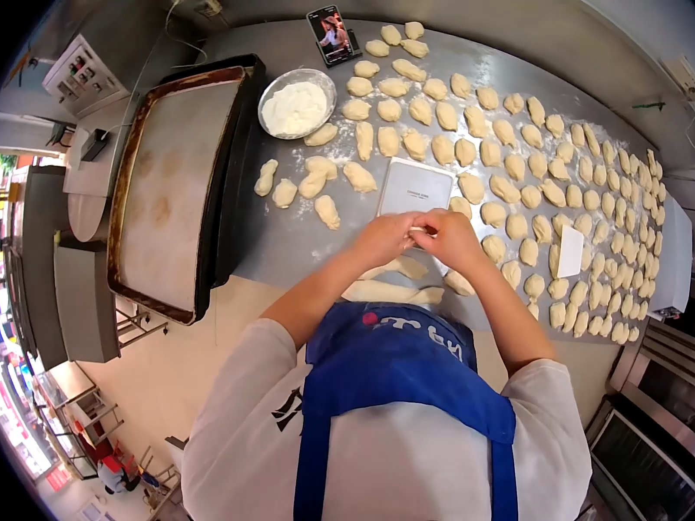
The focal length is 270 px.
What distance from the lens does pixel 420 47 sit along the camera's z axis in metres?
0.483

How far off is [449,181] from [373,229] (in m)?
0.218

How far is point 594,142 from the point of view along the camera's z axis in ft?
1.422

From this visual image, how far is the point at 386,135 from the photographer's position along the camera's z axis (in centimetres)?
54.6

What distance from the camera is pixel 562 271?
0.497 metres

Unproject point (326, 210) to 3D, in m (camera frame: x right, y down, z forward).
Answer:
(-0.047, -0.109, 0.574)

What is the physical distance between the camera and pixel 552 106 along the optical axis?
0.462 meters

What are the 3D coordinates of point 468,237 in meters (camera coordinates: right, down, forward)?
(0.182, -0.035, 0.371)

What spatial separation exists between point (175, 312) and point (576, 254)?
986 mm

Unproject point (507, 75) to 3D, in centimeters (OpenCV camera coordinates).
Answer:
(40.4, -48.9, 47.4)

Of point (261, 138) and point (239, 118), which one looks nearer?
point (239, 118)

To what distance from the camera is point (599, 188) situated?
0.465 m

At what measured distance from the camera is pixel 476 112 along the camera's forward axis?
0.505 meters

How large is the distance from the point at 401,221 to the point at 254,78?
0.502m

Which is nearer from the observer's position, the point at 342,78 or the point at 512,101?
the point at 512,101

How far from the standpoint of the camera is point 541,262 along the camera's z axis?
53.1cm

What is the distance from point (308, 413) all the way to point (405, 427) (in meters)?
0.087

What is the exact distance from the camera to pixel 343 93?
1.898 ft

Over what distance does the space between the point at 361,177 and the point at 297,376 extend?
1.392 feet

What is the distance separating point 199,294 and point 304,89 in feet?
1.739
